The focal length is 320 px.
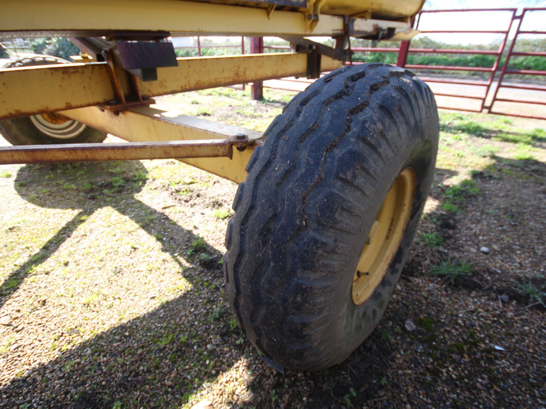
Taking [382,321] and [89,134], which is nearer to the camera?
[382,321]

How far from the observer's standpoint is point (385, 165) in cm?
120

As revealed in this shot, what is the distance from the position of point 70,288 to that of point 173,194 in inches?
53.5

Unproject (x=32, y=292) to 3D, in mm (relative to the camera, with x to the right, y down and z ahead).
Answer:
(-1574, 574, 2084)

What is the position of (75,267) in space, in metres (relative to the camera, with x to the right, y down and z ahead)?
(-1.41, 0.45, 2.28)

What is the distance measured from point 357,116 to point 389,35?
2604 millimetres

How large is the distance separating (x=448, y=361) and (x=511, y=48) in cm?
710

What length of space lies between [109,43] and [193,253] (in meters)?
1.47

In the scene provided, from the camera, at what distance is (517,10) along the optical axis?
572cm

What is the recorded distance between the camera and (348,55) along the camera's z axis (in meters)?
3.23

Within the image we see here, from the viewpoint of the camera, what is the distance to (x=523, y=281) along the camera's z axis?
2169mm

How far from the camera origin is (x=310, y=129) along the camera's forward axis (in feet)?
3.71

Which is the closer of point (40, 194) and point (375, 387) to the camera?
point (375, 387)

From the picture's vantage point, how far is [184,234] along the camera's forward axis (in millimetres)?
2650

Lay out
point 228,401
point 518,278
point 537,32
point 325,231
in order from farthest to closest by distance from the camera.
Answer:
point 537,32 → point 518,278 → point 228,401 → point 325,231

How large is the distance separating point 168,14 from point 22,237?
2.23 m

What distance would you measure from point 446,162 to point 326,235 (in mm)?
3840

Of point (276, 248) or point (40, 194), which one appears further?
point (40, 194)

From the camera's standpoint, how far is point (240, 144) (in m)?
1.56

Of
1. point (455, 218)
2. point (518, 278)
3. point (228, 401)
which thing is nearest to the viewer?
point (228, 401)

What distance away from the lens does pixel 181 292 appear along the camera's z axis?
6.85 ft

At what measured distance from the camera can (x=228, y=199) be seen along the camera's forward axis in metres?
3.20

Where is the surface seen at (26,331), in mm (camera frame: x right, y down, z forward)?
(-1419, 729, 1833)
